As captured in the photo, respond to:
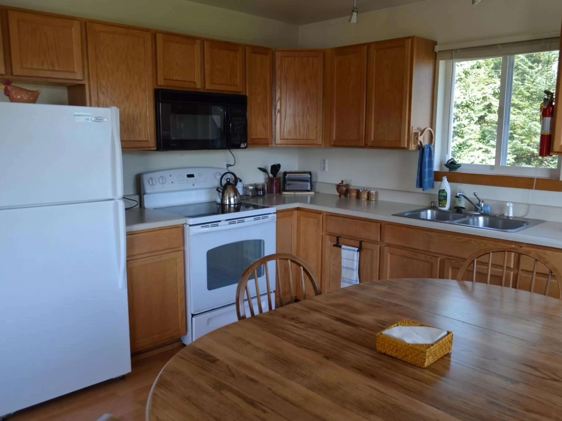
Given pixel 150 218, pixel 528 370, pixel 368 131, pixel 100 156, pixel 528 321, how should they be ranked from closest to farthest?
pixel 528 370, pixel 528 321, pixel 100 156, pixel 150 218, pixel 368 131

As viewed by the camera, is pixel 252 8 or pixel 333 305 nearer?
pixel 333 305

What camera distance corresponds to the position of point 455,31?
327 centimetres

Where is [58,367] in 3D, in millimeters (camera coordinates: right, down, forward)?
(-1155, 814, 2479)

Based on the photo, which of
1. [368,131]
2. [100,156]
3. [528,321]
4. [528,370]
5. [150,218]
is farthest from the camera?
[368,131]

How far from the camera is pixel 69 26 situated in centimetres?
271

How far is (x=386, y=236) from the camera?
3.17 meters

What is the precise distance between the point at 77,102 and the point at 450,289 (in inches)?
95.7

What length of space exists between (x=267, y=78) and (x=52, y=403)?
8.72 feet

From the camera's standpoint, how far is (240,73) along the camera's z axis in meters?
3.57

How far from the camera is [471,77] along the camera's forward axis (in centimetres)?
332

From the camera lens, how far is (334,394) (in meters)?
1.12

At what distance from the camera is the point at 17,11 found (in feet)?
8.30

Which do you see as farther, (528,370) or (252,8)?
(252,8)

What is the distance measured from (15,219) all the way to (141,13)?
5.90 ft

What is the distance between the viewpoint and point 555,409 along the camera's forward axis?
105cm

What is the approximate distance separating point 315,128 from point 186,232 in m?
1.47

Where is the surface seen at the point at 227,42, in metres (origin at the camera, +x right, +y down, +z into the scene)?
(-0.39, -1.23, 3.46)

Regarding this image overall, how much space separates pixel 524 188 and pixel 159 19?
2.77 metres

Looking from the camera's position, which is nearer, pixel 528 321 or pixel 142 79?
pixel 528 321

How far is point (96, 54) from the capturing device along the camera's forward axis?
2.84 m

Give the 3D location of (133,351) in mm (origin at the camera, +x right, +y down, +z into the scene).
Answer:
(-898, 856, 2892)

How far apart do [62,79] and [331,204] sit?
6.53 feet
